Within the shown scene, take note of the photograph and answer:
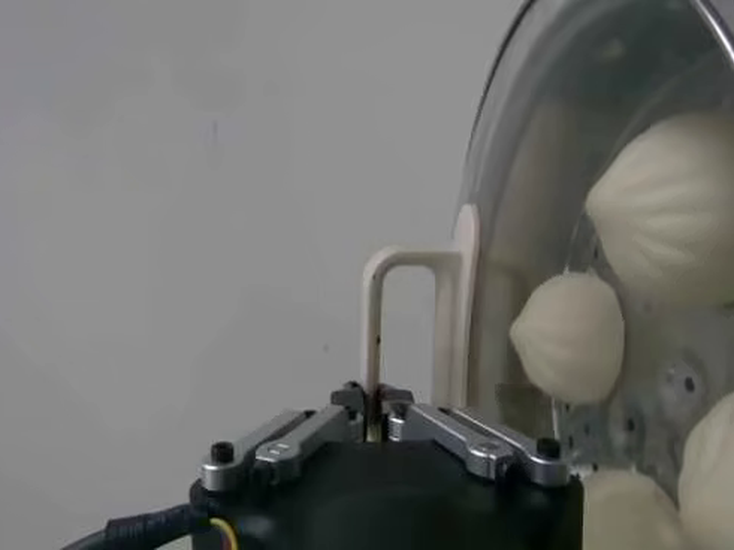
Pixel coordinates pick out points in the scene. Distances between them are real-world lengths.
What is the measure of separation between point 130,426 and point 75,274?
180 mm

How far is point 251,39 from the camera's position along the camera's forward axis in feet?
1.634

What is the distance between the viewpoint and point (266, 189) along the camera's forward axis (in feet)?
1.687

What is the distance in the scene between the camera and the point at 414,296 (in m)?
0.533

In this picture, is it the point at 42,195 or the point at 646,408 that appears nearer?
the point at 646,408

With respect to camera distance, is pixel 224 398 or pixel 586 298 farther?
pixel 224 398

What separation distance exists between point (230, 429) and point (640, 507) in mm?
431

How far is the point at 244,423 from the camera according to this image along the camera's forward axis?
1.779 feet

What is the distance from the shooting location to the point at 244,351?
0.533 meters

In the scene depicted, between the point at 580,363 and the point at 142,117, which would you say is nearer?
the point at 580,363

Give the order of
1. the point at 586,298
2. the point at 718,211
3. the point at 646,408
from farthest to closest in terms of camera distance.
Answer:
1. the point at 586,298
2. the point at 646,408
3. the point at 718,211

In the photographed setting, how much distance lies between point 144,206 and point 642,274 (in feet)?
1.545

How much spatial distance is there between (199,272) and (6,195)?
0.734 feet

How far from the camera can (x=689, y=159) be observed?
0.191 m

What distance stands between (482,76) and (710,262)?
376mm

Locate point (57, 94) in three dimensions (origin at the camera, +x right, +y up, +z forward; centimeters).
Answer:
(-32.5, 18.9, 49.8)

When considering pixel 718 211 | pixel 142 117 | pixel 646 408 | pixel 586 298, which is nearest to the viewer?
pixel 718 211

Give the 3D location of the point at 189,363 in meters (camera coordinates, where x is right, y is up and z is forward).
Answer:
(-0.197, -0.098, 0.532)

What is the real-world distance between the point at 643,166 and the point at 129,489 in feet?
1.947

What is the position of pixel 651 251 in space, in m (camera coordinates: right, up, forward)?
(0.112, 0.009, 0.198)

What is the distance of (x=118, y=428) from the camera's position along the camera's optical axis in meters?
0.538

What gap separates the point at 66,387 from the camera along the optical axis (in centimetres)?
53.0

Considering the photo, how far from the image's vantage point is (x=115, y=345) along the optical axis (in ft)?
1.730
